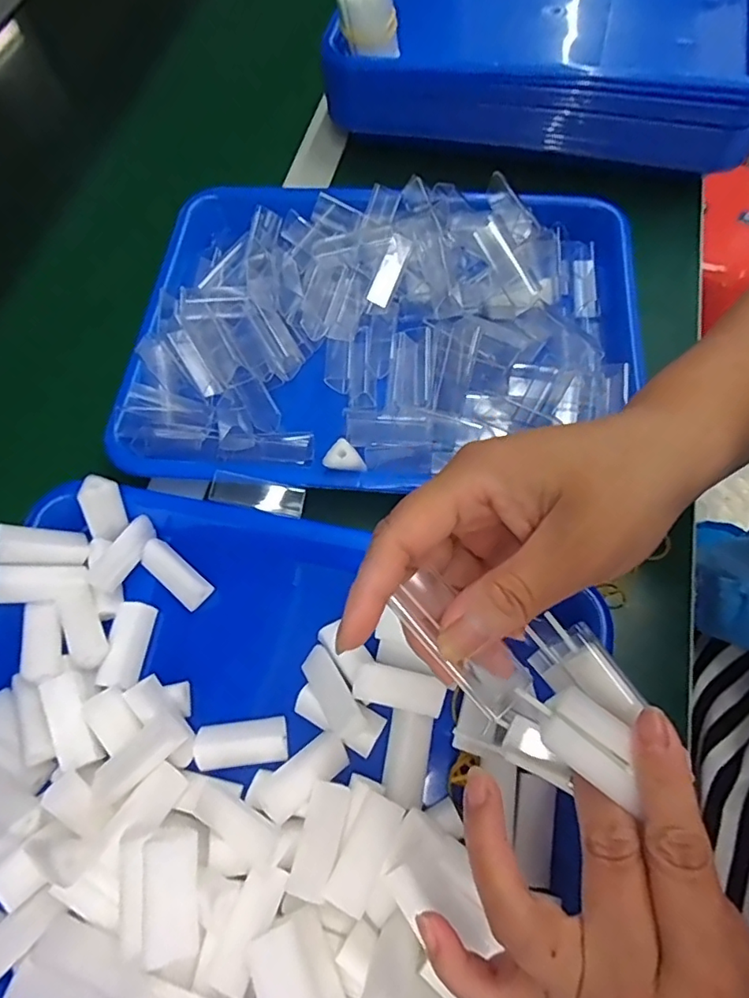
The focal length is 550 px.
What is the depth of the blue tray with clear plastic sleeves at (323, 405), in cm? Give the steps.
Edges: (137, 337), (644, 354)
Actual span ≈ 33.9 cm
Span in pixels = sqrt((644 - 137)^2 + (354 - 337)^2) = 507 px
Distance from the camera = focal length * actual span / span in pixels = 550 * 33.9 / 507 = 36.8 cm
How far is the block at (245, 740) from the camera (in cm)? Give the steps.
Edges: (192, 751), (287, 738)
Actual span ≈ 5.0 cm
Span in pixels = sqrt((287 - 192)^2 + (751 - 738)^2) = 96 px
Distance from the camera = focal length * actual span / span in pixels = 550 * 5.0 / 96 = 28.6 cm
